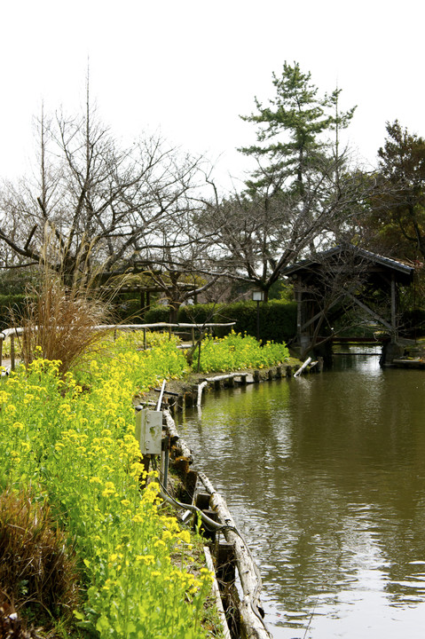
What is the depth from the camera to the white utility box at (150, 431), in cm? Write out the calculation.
Edge pixels: (148, 409), (148, 454)
True size across the line of sight ≈ 33.8 cm
Size in the image = 454 − 409 = 45 px
Focal length ≈ 690 px
Depth = focal length × true size / size in the image = 690 × 33.8 / 45 = 518.3 cm
